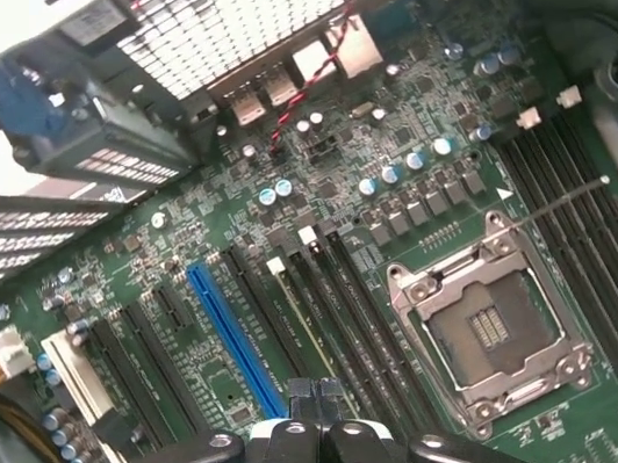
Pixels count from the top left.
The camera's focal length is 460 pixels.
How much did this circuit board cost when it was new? The photo can't tell that
what depth is the empty processor socket at pixel [487, 332] at 23.4 cm
Determine the distance from the empty processor socket at pixel [487, 332] to the surface at [400, 120]. 11.6 cm
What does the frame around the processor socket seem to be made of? Silvery metal
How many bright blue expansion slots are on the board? There is one bright blue slot.
camera to the surface at [522, 414] distance pls 23.7 cm
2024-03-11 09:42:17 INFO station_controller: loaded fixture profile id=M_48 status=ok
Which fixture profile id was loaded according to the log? M_48
